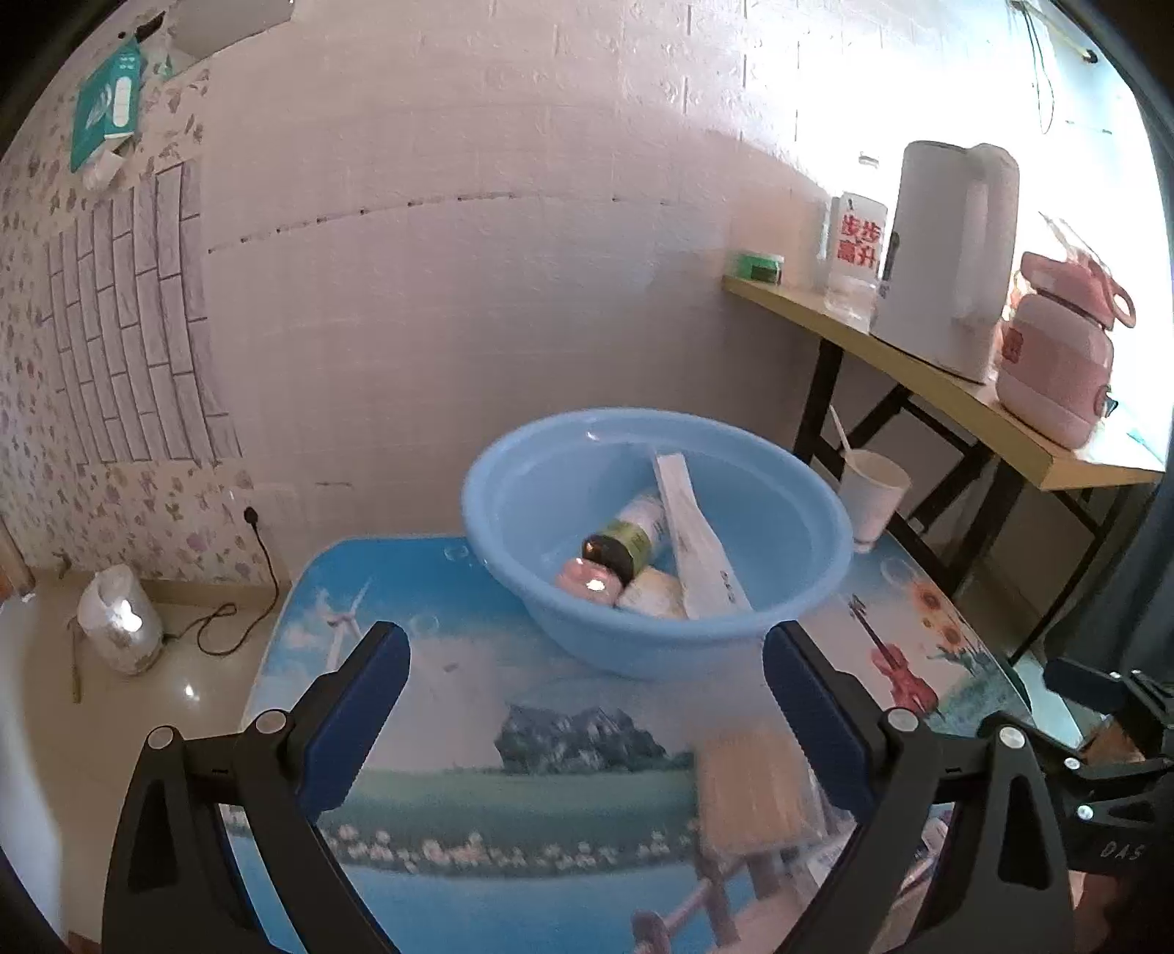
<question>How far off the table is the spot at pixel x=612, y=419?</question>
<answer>91 mm</answer>
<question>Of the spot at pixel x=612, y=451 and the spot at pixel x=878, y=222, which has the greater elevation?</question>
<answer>The spot at pixel x=878, y=222</answer>
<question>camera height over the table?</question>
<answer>241 mm</answer>
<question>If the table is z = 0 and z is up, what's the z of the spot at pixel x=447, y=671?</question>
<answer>0 mm</answer>
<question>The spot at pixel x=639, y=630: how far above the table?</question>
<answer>95 mm</answer>
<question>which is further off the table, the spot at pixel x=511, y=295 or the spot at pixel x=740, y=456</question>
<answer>The spot at pixel x=511, y=295</answer>
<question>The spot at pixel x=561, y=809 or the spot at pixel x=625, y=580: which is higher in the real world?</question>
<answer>The spot at pixel x=625, y=580</answer>
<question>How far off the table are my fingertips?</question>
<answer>141 mm</answer>
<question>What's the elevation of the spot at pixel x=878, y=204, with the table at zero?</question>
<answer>348 mm</answer>
